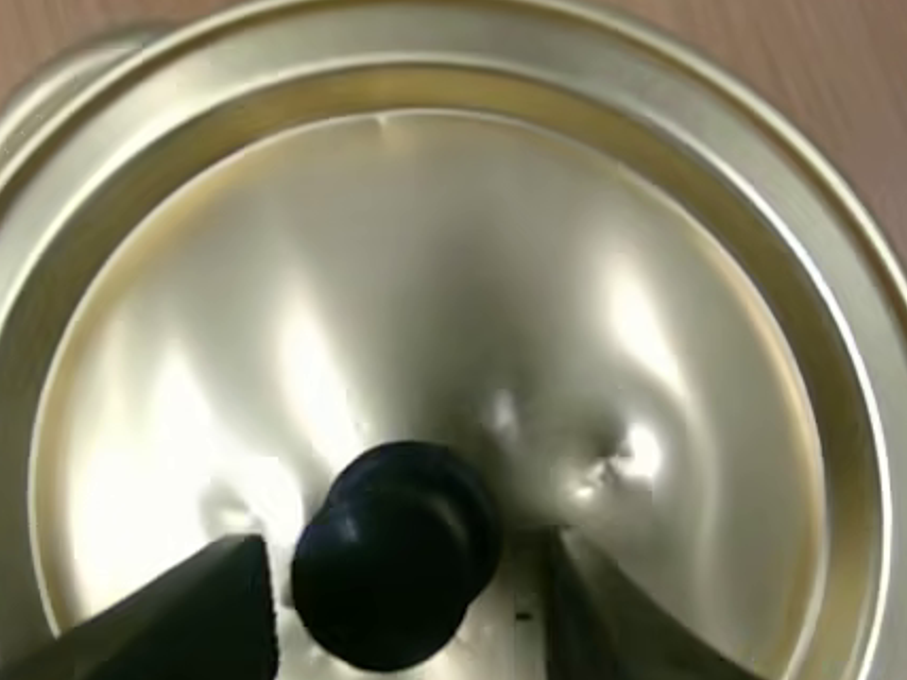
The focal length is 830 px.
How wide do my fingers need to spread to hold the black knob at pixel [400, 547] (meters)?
Roughly 0.023 m.
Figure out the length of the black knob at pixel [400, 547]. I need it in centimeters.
Roughly 3.4 cm.
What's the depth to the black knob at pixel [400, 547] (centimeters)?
Roughly 10.9 cm.
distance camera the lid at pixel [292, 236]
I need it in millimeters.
Roughly 151 mm.
